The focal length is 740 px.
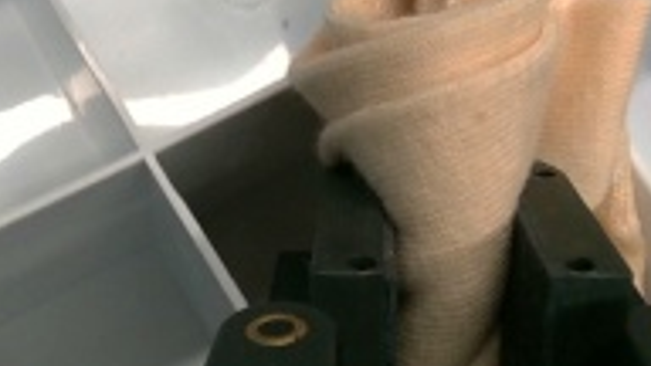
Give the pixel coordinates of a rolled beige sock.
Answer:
[479, 86]

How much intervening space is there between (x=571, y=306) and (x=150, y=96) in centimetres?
10.4

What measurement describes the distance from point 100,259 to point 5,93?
0.04 metres

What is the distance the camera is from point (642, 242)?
0.10 m

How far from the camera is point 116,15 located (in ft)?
0.51

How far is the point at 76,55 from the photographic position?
0.334 feet

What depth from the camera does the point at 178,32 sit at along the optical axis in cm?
15.5

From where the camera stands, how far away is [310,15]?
162 millimetres

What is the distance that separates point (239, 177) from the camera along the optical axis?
5.18 inches

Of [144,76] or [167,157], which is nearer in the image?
[167,157]

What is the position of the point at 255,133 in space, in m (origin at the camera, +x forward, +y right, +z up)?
(0.111, -0.010, 0.007)

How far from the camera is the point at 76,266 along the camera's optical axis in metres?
0.12

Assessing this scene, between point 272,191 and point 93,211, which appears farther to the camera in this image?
point 272,191

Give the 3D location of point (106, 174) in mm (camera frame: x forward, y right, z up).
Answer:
(90, -26, 1)

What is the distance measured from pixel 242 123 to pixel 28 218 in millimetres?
30

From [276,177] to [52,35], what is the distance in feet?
0.16

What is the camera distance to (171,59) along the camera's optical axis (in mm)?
154
